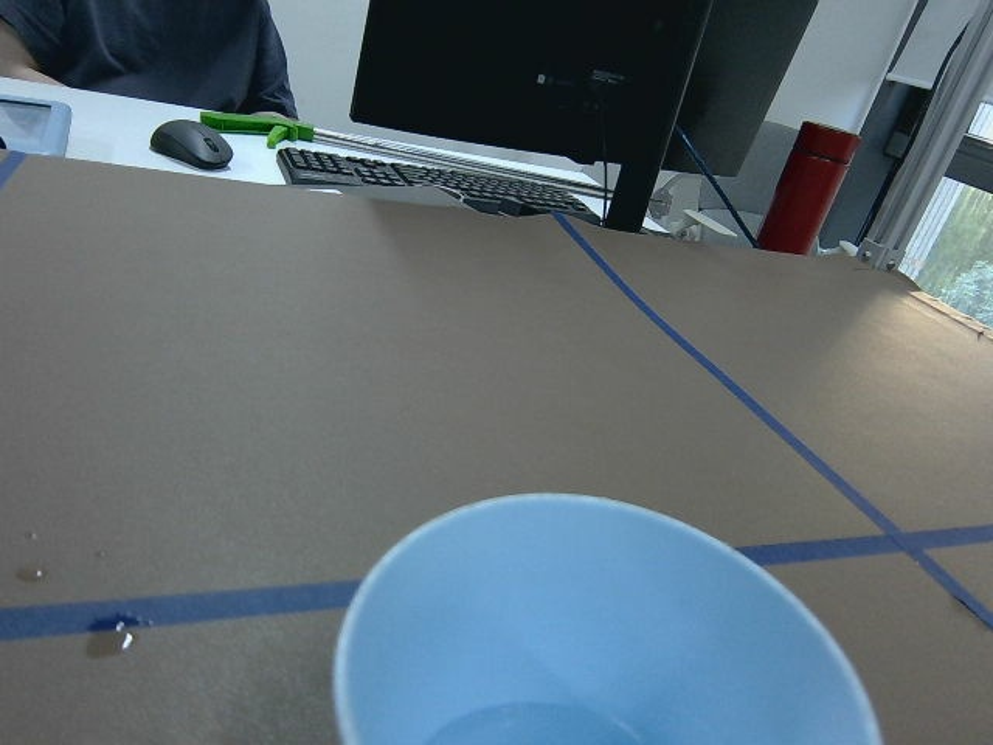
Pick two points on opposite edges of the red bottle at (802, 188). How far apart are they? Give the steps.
Physical span ≈ 6.1 cm
Edge pixels: (779, 179), (832, 201)
Span in pixels = √((832 - 779)² + (201 - 179)²) = 57 px
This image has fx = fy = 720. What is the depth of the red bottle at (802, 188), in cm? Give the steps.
Distance from the camera = focal length · physical span / span in pixels = 720 · 6.1 / 57 = 77.1 cm
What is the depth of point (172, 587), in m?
0.202
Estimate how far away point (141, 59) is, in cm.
117.1
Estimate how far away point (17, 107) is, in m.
0.784
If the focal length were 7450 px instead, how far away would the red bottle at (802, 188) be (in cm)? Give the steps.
Distance from the camera = focal length · physical span / span in pixels = 7450 · 6.1 / 57 = 797.3 cm
